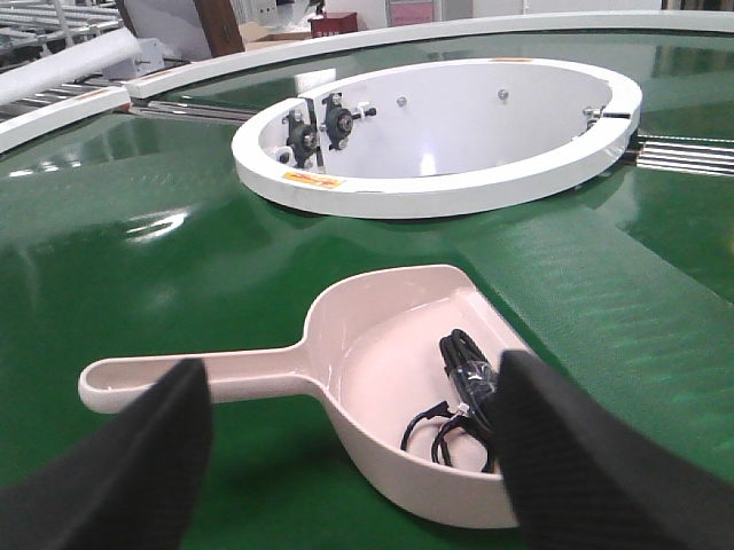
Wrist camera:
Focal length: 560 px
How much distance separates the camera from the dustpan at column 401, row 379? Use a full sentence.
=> The distance from the camera to the dustpan at column 401, row 379 is 405 millimeters.
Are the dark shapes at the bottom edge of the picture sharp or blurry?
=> They are blurry and out of focus.
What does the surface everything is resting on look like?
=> It is a dark green, slightly shiny surface.
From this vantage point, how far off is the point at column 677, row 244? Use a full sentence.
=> The z-distance from the camera to the point at column 677, row 244 is 524 millimeters.
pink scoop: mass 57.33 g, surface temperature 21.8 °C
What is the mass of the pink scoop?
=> The pink scoop has a mass of 57.33 g.
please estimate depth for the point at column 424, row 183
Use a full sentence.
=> The point at column 424, row 183 has a depth from the camera of 618 millimeters.
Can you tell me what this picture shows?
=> A pale pink scoop with a handle holds a dark bundle of what looks like cable on a green surface, with a white ring-shaped structure and other equipment behind it.
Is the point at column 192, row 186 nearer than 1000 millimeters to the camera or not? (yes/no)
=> Yes
